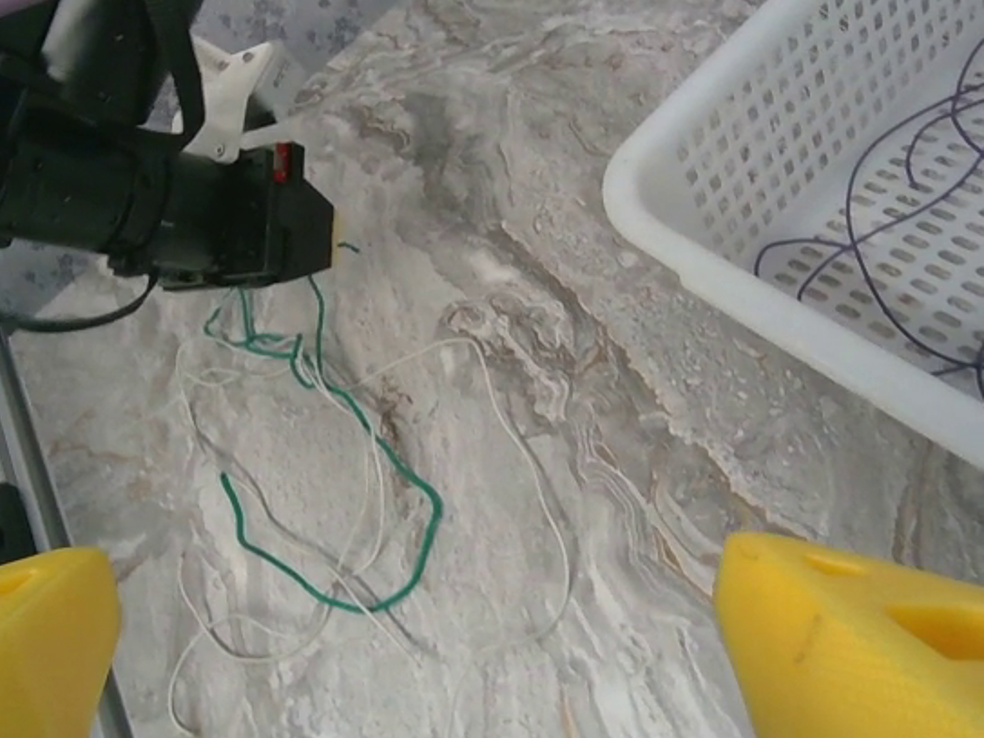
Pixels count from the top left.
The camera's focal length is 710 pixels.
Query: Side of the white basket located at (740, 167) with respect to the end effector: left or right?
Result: right
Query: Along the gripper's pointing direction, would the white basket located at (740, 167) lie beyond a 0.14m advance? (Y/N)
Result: Y.
